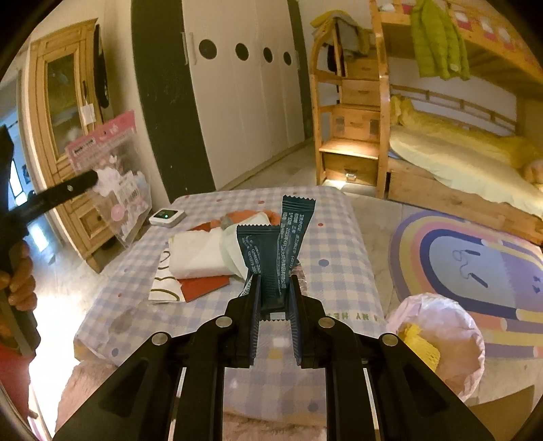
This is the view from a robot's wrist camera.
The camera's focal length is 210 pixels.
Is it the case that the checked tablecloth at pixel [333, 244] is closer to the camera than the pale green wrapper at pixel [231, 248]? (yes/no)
no
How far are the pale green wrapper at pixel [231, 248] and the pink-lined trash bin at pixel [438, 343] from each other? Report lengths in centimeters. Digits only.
53.4
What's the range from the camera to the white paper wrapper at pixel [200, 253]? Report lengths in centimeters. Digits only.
27.0
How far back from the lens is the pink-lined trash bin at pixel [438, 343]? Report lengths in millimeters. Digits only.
342
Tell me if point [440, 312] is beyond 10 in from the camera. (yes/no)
yes
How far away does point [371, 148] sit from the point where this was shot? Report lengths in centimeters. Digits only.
125.0
